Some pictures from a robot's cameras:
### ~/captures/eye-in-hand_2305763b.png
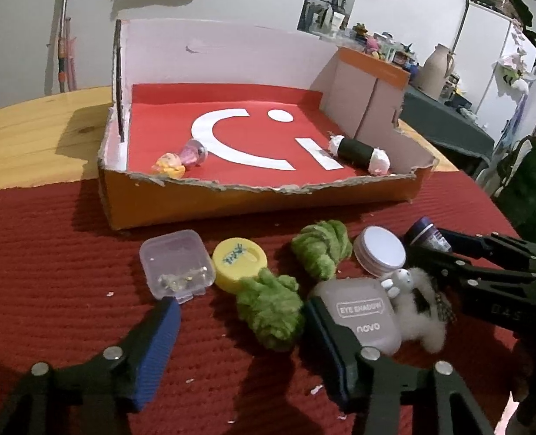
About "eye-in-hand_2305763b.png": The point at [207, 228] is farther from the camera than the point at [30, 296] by 6 centimeters.
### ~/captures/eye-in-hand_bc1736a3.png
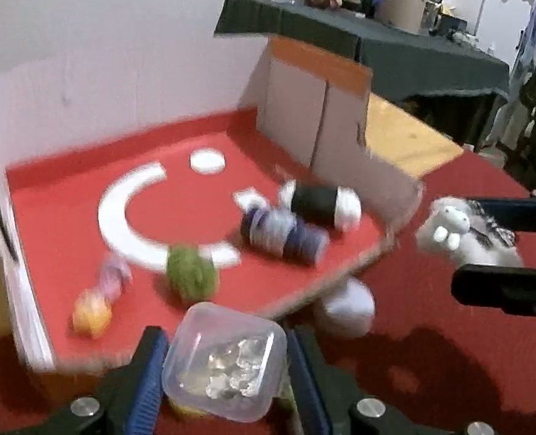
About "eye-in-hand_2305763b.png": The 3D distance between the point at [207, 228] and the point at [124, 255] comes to 5 centimeters.
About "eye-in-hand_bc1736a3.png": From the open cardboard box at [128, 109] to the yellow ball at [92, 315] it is 20 centimeters.
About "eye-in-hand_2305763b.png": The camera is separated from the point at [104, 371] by 6 centimeters.
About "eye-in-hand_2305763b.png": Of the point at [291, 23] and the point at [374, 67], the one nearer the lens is the point at [374, 67].
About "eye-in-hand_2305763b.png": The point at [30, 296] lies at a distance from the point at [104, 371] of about 9 centimeters.
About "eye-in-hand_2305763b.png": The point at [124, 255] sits 14 centimeters from the camera.
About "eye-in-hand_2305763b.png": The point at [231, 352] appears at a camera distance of 11 centimeters.
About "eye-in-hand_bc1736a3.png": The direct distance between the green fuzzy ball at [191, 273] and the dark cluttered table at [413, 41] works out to 119 centimeters.
